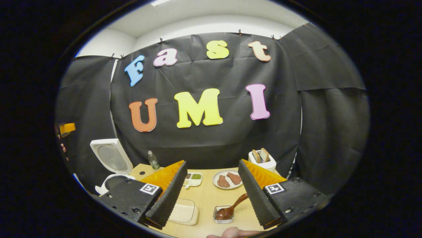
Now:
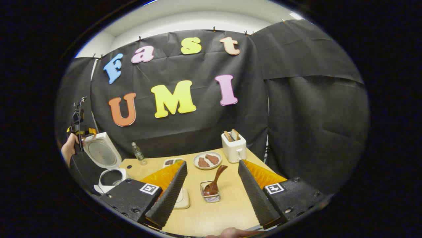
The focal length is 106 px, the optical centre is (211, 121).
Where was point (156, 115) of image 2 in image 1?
[178, 125]
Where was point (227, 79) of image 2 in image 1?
[259, 89]
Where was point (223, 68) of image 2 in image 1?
[254, 76]
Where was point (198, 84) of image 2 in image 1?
[227, 93]
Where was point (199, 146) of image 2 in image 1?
[222, 162]
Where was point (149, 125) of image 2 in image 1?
[169, 134]
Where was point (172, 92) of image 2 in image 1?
[197, 101]
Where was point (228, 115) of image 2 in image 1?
[258, 130]
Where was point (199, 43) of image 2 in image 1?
[225, 47]
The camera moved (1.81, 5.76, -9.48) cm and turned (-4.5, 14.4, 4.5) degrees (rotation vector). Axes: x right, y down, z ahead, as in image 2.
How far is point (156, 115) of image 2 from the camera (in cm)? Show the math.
Match in image 1: (178, 125)
Lens distortion: too large to triangulate
Estimated depth: about 82.0 cm
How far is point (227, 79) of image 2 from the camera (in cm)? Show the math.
Match in image 1: (259, 89)
Lens distortion: too large to triangulate
Estimated depth: about 90.2 cm
